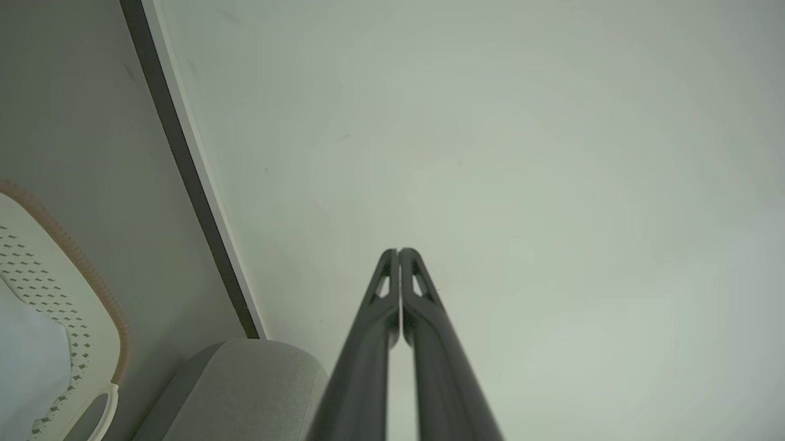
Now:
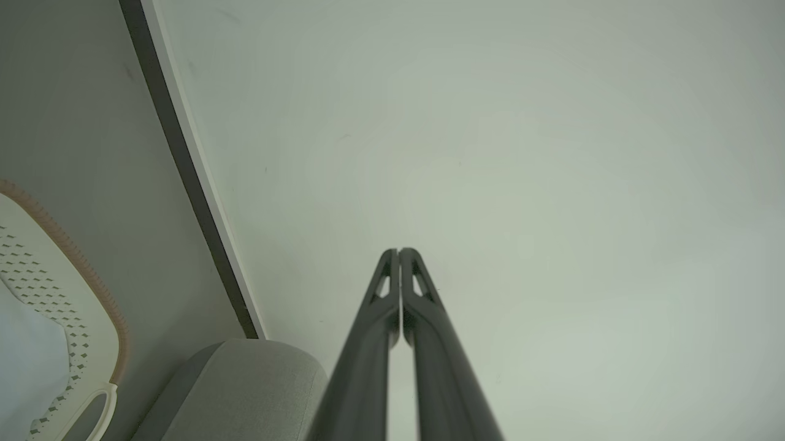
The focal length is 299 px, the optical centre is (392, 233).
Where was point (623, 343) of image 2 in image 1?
[624, 343]
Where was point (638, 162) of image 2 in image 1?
[639, 161]
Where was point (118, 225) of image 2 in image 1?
[118, 224]
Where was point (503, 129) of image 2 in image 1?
[504, 128]
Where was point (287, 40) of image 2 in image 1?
[288, 39]
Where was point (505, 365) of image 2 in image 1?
[506, 365]
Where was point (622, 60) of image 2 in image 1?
[623, 60]
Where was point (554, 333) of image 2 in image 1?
[555, 332]
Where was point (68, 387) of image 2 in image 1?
[70, 387]
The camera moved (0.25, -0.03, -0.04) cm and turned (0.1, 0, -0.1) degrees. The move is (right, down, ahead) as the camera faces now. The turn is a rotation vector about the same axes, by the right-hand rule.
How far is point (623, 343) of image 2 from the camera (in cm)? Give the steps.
Same point in image 1: (624, 343)
Lens distortion: small
With the camera's turn undone = (624, 343) rotated by (-0.1, 0, 0.1) degrees = (624, 344)
Shift in x = 624 - 623 = 1 px, too small to triangulate
Depth ≈ 89.7 cm
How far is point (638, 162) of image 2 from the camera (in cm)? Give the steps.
Same point in image 1: (639, 161)
Lens distortion: small
With the camera's turn undone = (639, 161) rotated by (-0.1, 0, 0.1) degrees = (639, 162)
Shift in x = 639 - 638 = 1 px, too small to triangulate
Depth ≈ 60.4 cm
